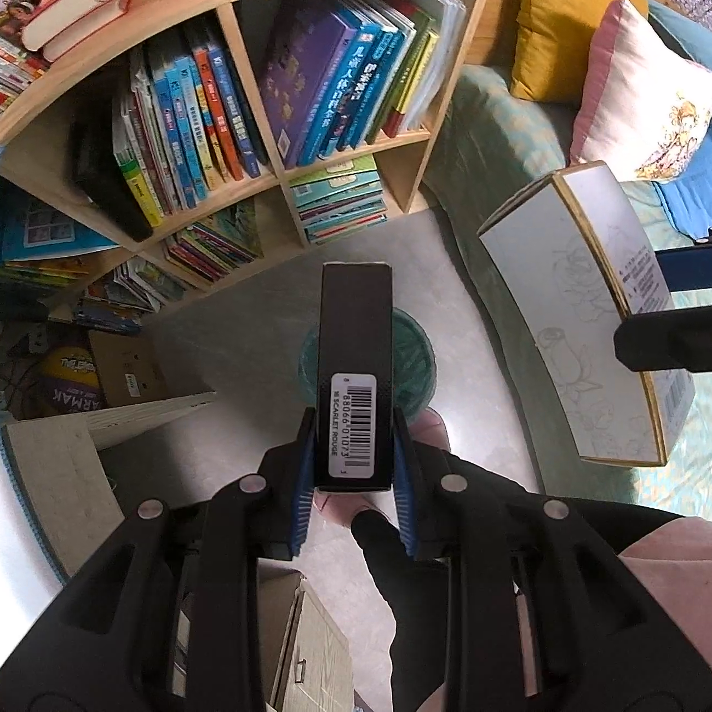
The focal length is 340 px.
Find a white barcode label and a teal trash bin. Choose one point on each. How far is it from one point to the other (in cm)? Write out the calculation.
White barcode label: pixel (353, 391), depth ≈ 10.1 cm
Teal trash bin: pixel (414, 354), depth ≈ 64.8 cm
Offset in the image plane ≈ 11.7 cm
Depth offset = 64.8 - 10.1 = 54.7 cm
Total distance = √(offset in the image plane² + depth offset²) = √(11.7² + 54.7²) = 55.9 cm
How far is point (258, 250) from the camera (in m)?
0.831
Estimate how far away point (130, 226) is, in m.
0.433
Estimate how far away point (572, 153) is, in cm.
40.7
